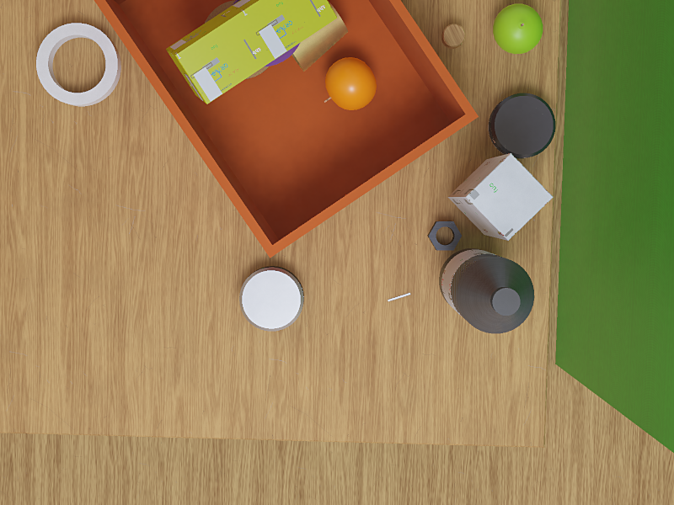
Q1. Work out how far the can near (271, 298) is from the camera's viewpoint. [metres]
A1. 1.49

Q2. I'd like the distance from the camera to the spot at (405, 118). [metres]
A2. 1.51

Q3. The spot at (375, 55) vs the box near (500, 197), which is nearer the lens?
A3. box near (500, 197)

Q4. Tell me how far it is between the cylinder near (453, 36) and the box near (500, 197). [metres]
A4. 0.28

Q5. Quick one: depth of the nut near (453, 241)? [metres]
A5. 1.50

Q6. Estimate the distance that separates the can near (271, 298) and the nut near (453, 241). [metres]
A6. 0.25

